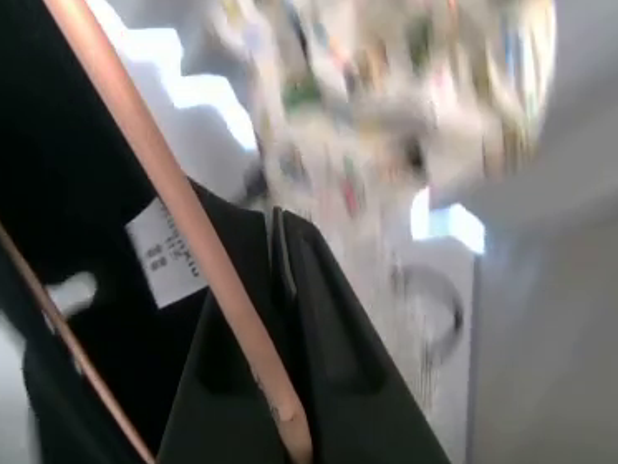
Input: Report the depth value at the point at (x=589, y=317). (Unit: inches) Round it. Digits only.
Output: 55
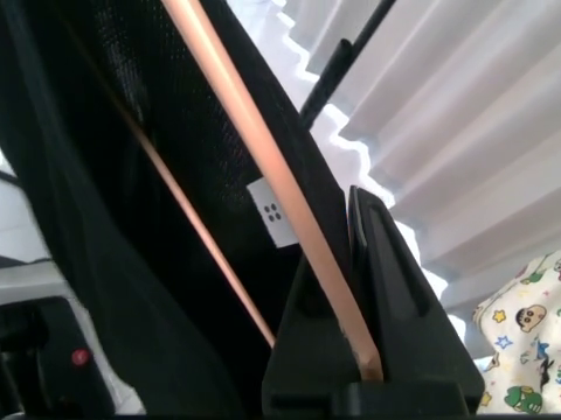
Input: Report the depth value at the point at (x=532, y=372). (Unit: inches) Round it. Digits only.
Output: 21
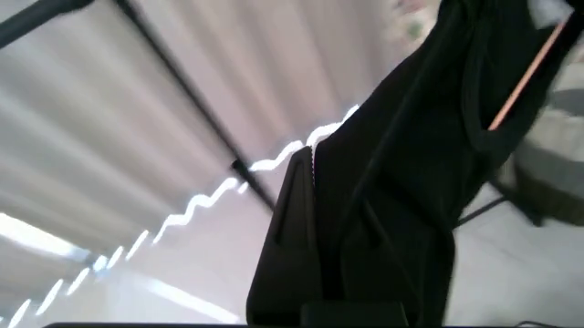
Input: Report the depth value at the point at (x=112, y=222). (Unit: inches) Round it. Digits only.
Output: 51
